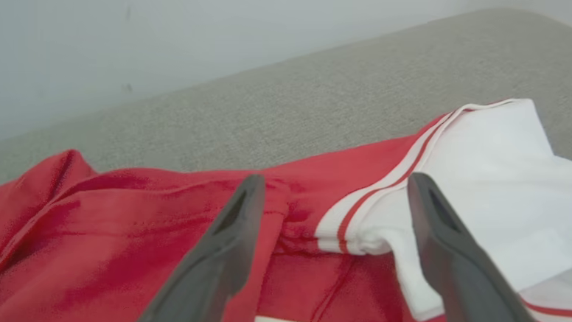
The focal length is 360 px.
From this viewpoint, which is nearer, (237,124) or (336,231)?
(336,231)

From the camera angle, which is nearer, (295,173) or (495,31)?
(295,173)

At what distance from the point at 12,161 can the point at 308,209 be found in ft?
0.699

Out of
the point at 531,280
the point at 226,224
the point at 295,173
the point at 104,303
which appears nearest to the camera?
the point at 226,224

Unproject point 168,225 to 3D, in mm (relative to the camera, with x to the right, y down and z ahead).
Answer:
(-47, 26, 149)

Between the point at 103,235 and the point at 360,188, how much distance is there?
0.348 feet

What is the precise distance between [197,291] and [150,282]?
0.080 metres

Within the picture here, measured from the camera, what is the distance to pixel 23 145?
27.0 centimetres

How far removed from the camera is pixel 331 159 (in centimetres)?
19.4

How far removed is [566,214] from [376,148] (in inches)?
3.77

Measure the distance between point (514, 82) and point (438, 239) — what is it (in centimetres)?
28.6

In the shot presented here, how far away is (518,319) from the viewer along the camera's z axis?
2.16 inches

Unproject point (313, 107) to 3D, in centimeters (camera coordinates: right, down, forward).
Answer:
(2.1, -4.1, 27.2)

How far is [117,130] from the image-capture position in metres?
0.271

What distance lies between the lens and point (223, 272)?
0.082 metres

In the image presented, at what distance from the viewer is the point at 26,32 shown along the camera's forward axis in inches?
16.52

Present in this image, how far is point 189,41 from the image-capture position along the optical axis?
1.644 ft

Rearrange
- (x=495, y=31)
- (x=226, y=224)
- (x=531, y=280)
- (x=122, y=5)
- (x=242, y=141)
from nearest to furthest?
1. (x=226, y=224)
2. (x=531, y=280)
3. (x=242, y=141)
4. (x=495, y=31)
5. (x=122, y=5)

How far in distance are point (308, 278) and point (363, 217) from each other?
0.034m

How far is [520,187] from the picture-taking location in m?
0.141

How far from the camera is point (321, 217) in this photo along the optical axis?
0.485ft

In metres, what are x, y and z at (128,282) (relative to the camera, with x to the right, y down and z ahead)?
(-0.061, 0.047, 0.145)

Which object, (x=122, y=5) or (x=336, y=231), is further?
(x=122, y=5)
